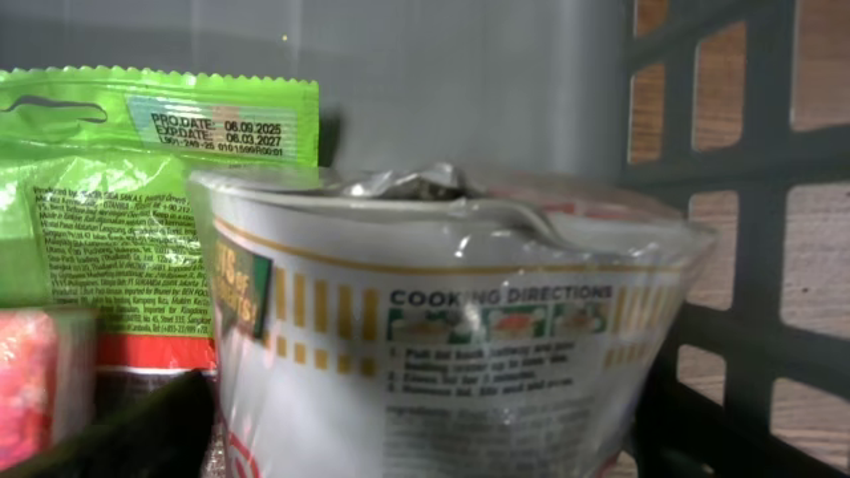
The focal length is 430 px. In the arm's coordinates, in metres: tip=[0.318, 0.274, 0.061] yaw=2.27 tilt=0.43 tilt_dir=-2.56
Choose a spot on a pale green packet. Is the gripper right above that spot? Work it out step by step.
Pale green packet: pixel (110, 128)
Spot straight below the gripper: (422, 392)
Error right in the image ≈ -0.078 m
Error up in the image ≈ 0.061 m
Image right, in the arm's axes = (cos(yaw), sin(yaw)) = (cos(2.27), sin(2.27)) = (-0.644, 0.765)
Image up, in the arm's axes = (-sin(yaw), cos(yaw)) = (-0.765, -0.644)
Move = error right × image right + error up × image up = -0.078 × (-0.644, 0.765) + 0.061 × (-0.765, -0.644) = (0.004, -0.099) m
New position = tip + move = (0.318, 0.274) + (0.004, -0.099) = (0.322, 0.175) m
Length of the move = √(0.004² + (-0.099)²) = 0.099 m
Lined up (within 0.02 m)? 0.099 ≥ 0.02, so no
